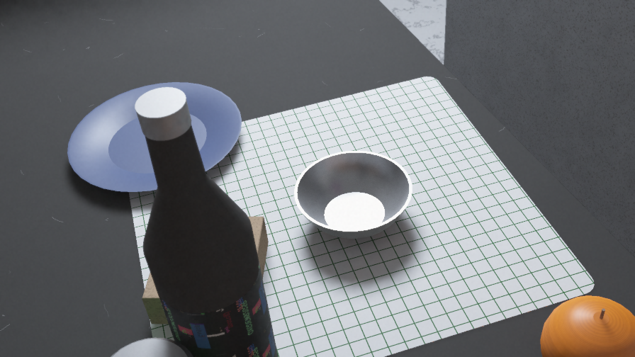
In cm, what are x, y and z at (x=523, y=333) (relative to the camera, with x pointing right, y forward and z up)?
(18.2, 64.7, -13.7)

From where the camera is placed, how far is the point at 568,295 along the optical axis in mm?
673

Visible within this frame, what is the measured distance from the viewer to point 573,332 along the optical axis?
56.3 cm

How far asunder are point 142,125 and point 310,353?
0.995 ft

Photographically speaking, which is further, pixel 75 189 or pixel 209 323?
pixel 75 189

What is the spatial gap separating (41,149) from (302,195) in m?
0.36

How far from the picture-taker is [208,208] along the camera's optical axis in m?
0.47

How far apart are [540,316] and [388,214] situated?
183 mm

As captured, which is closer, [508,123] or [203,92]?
[203,92]

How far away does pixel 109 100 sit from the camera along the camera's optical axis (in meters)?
0.94

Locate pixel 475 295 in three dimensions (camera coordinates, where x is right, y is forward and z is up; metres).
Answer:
(0.147, 0.681, -0.109)

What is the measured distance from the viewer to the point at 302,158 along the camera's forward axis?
2.781 feet

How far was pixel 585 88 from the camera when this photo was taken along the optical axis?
124.2cm

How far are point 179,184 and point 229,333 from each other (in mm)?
130

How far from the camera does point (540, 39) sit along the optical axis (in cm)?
132.2

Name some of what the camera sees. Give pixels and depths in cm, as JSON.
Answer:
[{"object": "plate", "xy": [122, 143], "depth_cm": 88.9}, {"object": "bowl", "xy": [353, 193], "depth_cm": 79.0}, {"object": "bottle", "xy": [200, 243], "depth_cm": 47.2}]

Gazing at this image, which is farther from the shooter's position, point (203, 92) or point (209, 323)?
point (203, 92)

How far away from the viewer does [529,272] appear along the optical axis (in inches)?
27.43
